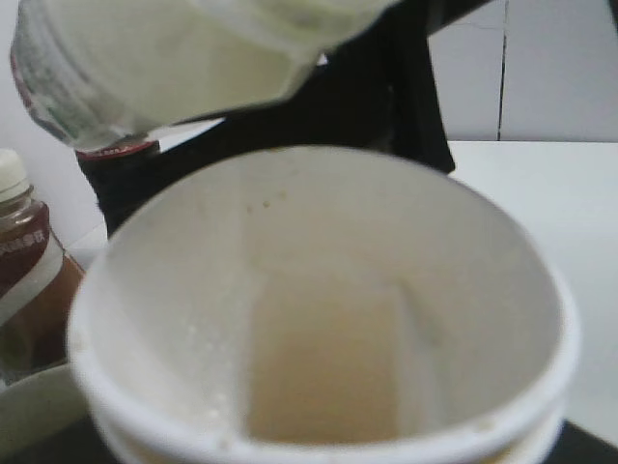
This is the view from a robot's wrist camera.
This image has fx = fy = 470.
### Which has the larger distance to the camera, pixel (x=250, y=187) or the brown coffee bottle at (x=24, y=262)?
brown coffee bottle at (x=24, y=262)

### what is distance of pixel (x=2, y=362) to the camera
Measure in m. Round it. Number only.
0.24

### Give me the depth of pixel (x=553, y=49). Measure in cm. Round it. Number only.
58

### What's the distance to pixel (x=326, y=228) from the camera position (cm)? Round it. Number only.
10

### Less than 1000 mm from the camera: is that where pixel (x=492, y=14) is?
yes

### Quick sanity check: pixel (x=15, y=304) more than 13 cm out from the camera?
yes

